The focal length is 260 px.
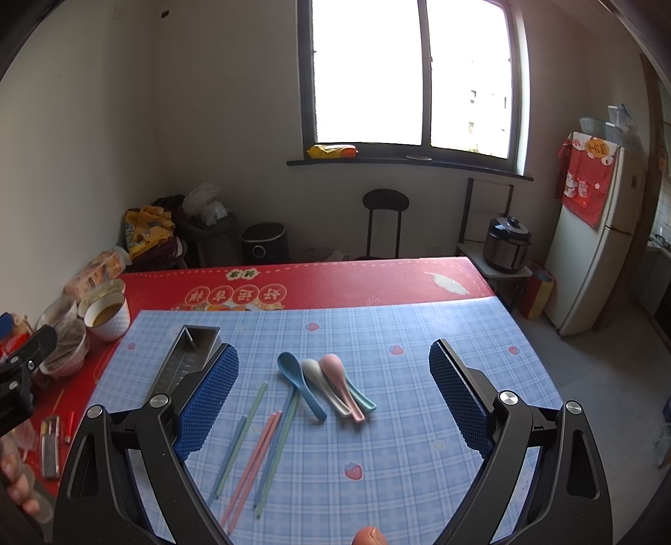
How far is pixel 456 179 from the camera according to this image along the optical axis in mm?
1290

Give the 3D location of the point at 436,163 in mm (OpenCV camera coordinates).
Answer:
(577, -628, 1230)

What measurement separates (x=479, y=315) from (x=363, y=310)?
28.3cm

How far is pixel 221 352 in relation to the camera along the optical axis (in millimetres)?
100

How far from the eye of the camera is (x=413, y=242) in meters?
1.504

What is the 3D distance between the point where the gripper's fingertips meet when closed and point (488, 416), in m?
0.083

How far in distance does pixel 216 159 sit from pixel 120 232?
634 mm

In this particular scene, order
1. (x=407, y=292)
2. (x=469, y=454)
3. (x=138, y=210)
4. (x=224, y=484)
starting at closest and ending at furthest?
(x=224, y=484), (x=469, y=454), (x=407, y=292), (x=138, y=210)

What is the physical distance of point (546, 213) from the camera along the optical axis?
1388 millimetres

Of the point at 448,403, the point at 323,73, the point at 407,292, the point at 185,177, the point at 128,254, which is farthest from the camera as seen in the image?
the point at 185,177

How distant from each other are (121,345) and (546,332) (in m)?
2.237

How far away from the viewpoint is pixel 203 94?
991 millimetres

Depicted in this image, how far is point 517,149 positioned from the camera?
1.249m

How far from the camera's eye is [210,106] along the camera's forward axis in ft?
3.403

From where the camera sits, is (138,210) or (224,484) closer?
(224,484)

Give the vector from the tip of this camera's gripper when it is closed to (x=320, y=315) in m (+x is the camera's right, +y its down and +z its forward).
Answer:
(-0.024, 0.045, 0.445)

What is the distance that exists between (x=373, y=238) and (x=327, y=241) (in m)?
0.261

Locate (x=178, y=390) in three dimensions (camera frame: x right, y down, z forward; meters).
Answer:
(-0.054, 0.040, 0.075)

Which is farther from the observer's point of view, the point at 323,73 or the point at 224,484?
the point at 323,73

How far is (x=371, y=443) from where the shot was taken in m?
0.327

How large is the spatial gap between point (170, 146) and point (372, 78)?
1193 mm

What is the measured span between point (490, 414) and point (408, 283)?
618mm

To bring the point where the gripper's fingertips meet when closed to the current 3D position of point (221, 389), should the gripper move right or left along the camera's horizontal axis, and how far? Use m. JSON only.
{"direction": "left", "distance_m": 0.046}

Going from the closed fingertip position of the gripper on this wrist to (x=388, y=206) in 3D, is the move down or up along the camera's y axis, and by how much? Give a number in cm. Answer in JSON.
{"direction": "up", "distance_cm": 41.0}

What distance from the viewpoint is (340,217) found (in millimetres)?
1400

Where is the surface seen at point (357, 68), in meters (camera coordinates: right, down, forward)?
(0.148, -1.153, 1.069)

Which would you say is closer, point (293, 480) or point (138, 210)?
point (293, 480)
